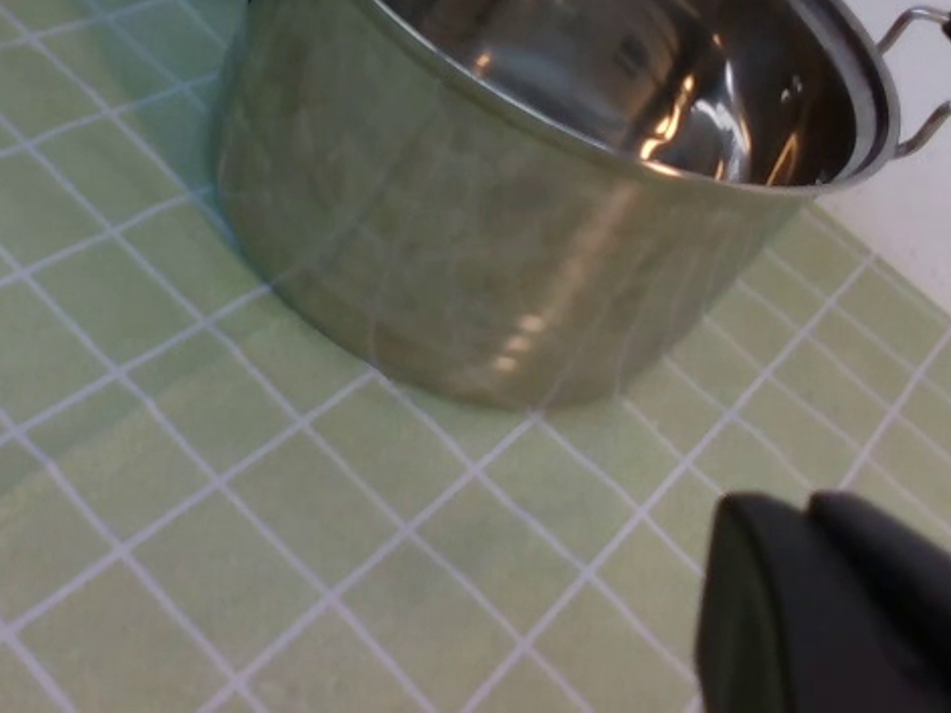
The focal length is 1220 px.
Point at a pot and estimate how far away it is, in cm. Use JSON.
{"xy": [519, 130], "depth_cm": 34.6}
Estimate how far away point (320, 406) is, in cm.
40.5
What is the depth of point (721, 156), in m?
0.490
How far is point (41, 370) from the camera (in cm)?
37.4
